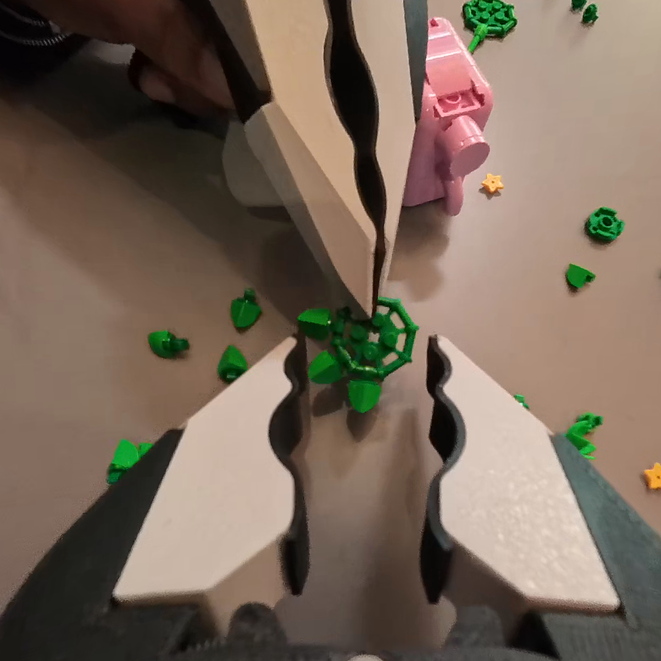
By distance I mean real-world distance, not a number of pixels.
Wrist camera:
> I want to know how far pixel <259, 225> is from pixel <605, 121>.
Around 18.3cm.
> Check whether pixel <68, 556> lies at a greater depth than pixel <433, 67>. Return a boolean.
false
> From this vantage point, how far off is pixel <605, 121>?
I'd say 22.6cm.
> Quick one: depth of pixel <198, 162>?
Its depth is about 21.2cm.
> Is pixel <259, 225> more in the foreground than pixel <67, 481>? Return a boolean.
false
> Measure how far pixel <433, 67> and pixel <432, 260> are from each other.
I get 6.9cm.
